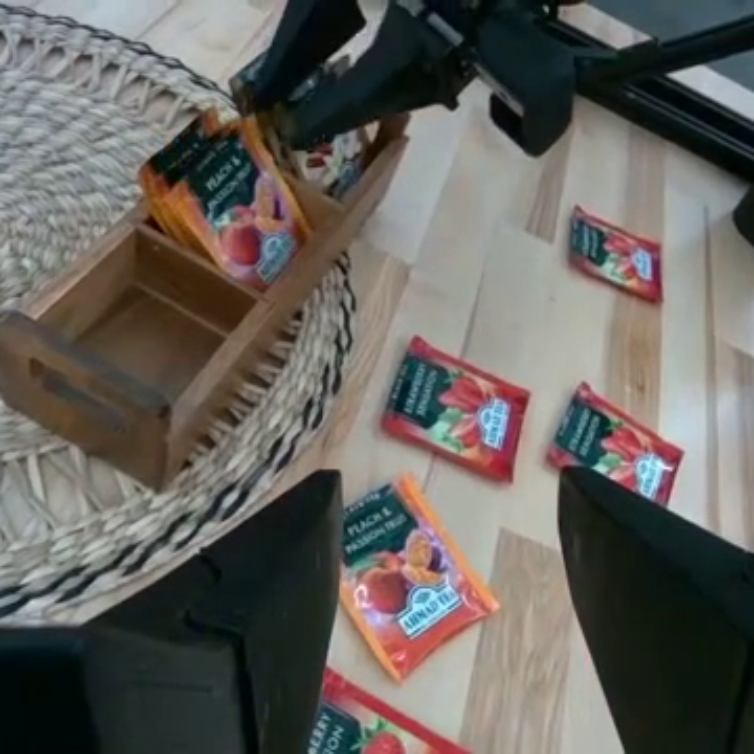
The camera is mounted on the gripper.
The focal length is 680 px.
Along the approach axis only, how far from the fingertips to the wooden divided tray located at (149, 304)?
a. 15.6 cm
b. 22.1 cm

b

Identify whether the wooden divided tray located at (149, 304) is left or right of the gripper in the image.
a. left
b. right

a

